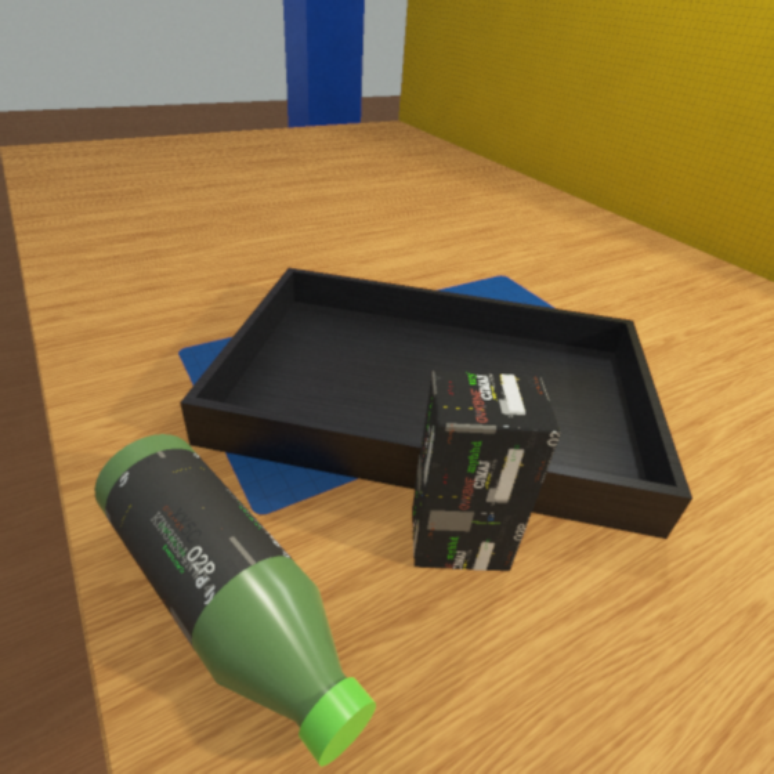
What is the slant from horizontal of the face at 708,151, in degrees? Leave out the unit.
90
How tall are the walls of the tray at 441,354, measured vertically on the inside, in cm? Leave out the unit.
3.2
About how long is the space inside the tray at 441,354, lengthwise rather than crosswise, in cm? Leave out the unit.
30.5
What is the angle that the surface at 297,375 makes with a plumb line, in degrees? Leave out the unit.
90
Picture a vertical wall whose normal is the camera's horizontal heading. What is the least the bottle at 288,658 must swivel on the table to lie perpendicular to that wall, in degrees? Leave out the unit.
47
